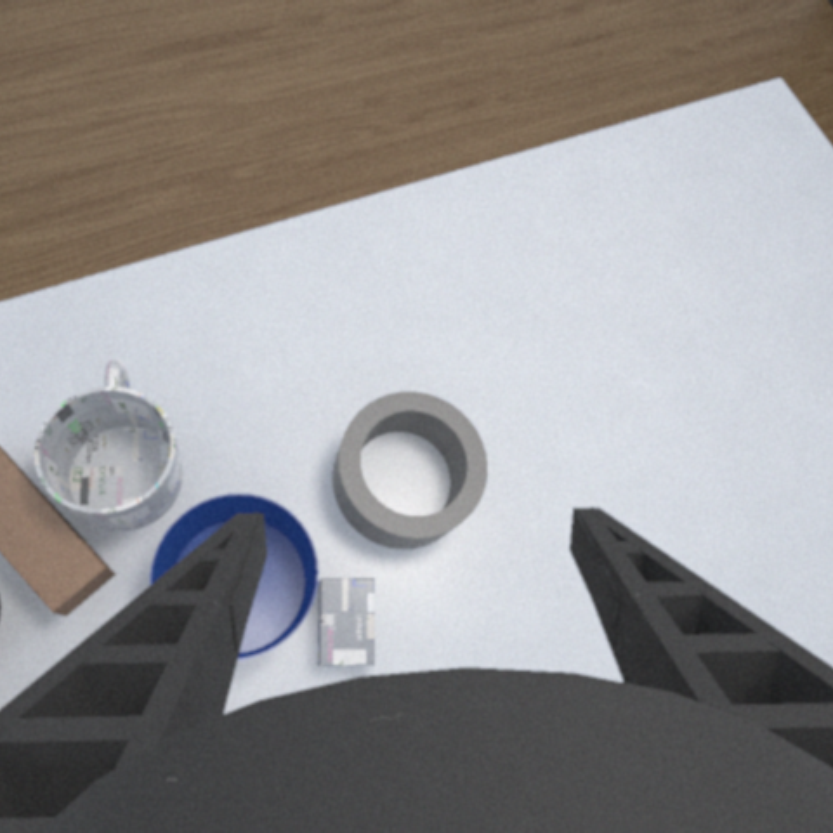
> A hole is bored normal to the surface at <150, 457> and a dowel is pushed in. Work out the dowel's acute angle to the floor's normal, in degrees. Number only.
0
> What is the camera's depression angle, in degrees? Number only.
66
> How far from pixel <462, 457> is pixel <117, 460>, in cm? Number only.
24.4
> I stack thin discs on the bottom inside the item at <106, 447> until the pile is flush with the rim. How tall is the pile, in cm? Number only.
6.4
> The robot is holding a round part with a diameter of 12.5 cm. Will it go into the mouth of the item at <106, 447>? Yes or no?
No
